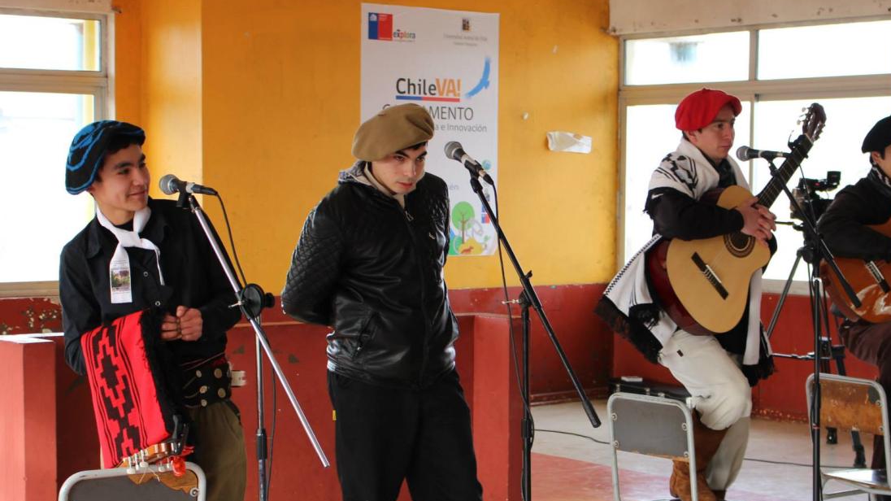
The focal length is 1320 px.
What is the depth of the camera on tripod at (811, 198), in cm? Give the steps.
Opposite edges: (827, 171), (803, 221)
Actual size ≈ 22.6 cm
Size in the image = √((827 - 803)² + (221 - 171)²) = 55 px
Depth = focal length · actual size / size in the image = 1320 · 22.6 / 55 = 542.4 cm
